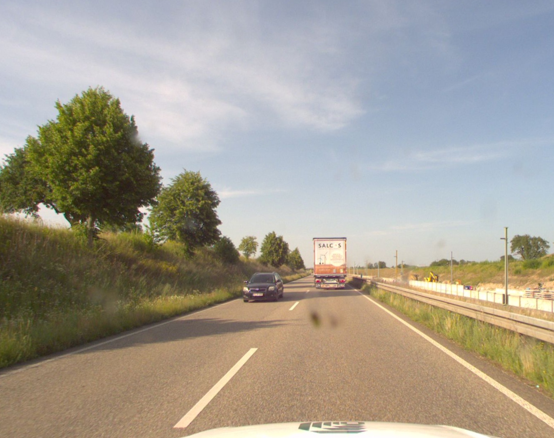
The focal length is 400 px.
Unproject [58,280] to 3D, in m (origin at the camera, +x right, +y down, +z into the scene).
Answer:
(-8.19, 2.38, 16.34)

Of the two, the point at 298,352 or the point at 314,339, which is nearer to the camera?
the point at 298,352

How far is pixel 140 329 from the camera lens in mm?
11681

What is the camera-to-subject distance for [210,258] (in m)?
42.7

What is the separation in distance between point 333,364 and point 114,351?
480 centimetres

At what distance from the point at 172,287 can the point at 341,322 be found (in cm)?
1442

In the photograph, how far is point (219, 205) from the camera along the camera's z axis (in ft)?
117

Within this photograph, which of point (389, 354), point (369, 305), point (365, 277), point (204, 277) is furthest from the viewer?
point (365, 277)

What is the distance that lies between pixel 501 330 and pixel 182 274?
2373 cm

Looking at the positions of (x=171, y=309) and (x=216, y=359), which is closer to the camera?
(x=216, y=359)

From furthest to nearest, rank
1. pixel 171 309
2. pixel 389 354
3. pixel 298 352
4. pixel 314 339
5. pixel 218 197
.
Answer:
pixel 218 197
pixel 171 309
pixel 314 339
pixel 298 352
pixel 389 354

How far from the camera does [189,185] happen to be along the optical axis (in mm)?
34151

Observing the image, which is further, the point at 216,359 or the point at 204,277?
the point at 204,277

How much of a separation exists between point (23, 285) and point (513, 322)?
14650 mm

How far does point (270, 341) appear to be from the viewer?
8638mm

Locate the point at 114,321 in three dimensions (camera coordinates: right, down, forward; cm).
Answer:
(-430, 274, 1120)

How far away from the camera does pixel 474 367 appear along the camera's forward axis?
5.66 m

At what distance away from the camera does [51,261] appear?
16.9m

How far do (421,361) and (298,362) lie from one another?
2042 mm

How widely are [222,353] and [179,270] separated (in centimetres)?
2157

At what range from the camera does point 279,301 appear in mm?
20654

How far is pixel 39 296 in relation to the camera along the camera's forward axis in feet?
45.9

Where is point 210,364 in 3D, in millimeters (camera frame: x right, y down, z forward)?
(-1085, 2424, 6743)
